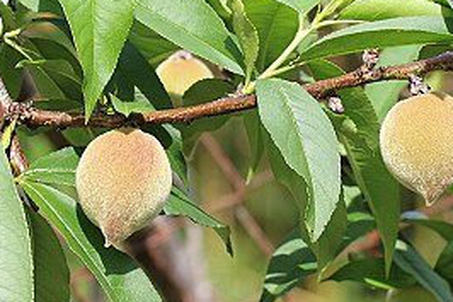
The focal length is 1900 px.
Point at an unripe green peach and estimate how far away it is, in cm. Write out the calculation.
Location: (123, 181)
Endpoints: (111, 244), (133, 130)
Size in the image = √((133 - 111)² + (244 - 130)²) = 116 px
Real size ≈ 4.2 cm
Depth = focal length × real size / size in the image = 1900 × 4.2 / 116 = 68.8 cm
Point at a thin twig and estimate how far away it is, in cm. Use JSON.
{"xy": [406, 70], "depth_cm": 70.4}
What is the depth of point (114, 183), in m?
0.678
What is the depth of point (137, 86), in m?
0.751
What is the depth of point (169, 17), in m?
0.727
